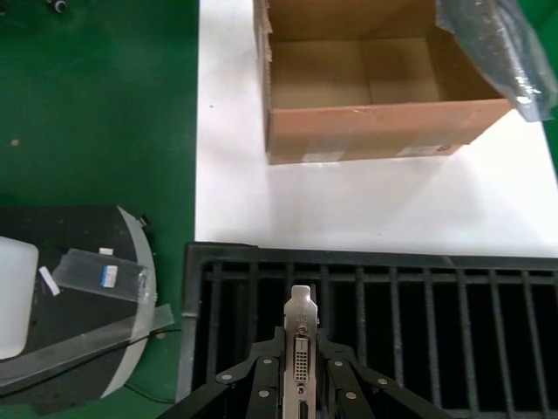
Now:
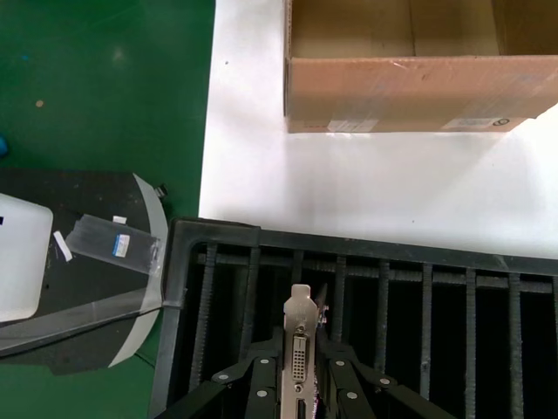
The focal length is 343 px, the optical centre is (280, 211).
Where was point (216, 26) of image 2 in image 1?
[200, 75]
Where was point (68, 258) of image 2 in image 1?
[55, 293]
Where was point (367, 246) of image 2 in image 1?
[344, 256]
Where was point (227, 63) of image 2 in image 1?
[212, 106]
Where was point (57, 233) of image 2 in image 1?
[43, 269]
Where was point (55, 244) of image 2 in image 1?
[41, 280]
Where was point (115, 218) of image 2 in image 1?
[101, 250]
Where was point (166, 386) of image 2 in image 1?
[189, 384]
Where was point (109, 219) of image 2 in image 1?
[95, 251]
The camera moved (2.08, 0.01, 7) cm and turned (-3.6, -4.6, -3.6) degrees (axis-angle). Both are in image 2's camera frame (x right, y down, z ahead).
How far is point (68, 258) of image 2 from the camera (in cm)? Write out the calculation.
Match in image 1: (55, 293)
Lens distortion: small
Without the rotation = (55, 293) rotated by (3.6, 4.6, 3.6) degrees = (91, 255)
Shift in x = 91 − 68 = 23 px
Pixels from centre = 91 − 280 = -189 px
Depth = (focal length × move right − pixels from centre × move ahead) ÷ shift = (343 × 2.08 − (-189) × 7) ÷ 23 = (713.44 − (-1323)) ÷ 23 = 2036.44 ÷ 23 = 88.5 cm
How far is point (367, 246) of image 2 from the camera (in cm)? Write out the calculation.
Match in image 1: (344, 256)
Lens distortion: small
Without the rotation = (344, 256) rotated by (3.6, 4.6, 3.6) degrees = (370, 240)
Shift in y = 240 − 246 = -6 px, too small to triangulate
Depth by eye ≈ 29.6 cm
